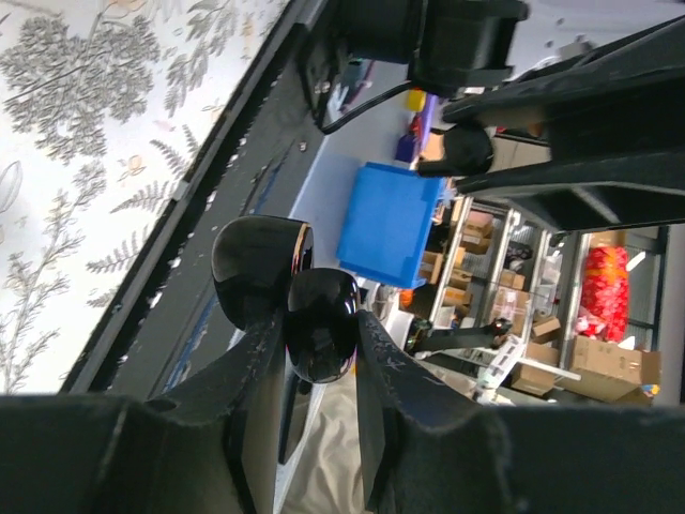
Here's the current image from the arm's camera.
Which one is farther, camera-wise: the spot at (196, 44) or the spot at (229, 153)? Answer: spot at (229, 153)
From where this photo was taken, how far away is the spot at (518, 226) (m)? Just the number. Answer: 4.276
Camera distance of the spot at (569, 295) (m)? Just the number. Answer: 3.856
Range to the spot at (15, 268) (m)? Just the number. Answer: 0.180
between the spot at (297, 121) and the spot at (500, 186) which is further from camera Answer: spot at (297, 121)
